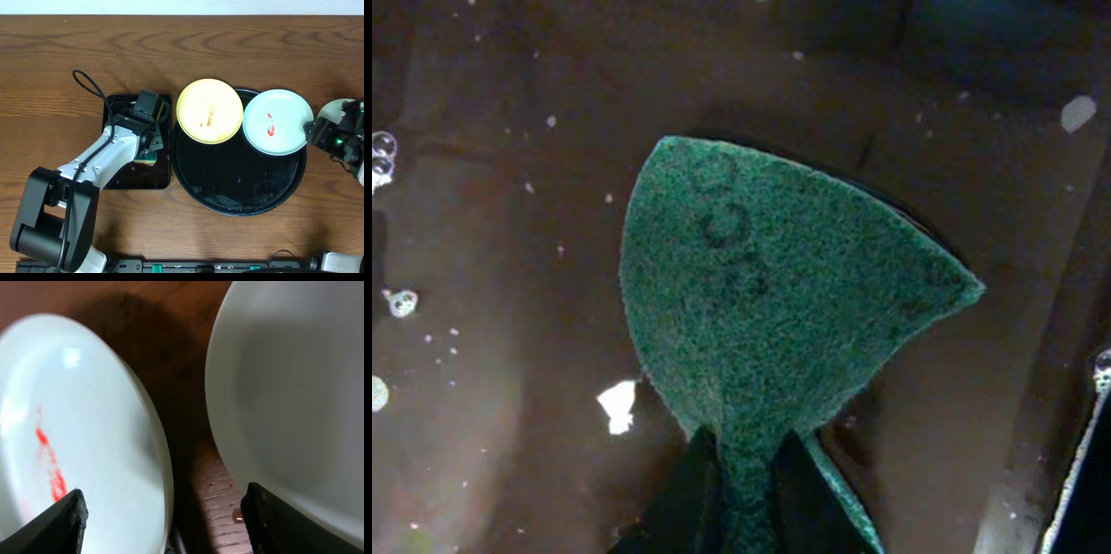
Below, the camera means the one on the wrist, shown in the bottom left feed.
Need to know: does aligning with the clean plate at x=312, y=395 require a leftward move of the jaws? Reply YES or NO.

NO

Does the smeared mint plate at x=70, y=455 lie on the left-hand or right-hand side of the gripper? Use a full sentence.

The side of the gripper that the smeared mint plate at x=70, y=455 is on is the left.

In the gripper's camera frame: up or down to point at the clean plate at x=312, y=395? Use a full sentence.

In this camera frame, the fingers aim at the clean plate at x=312, y=395 once they move up.

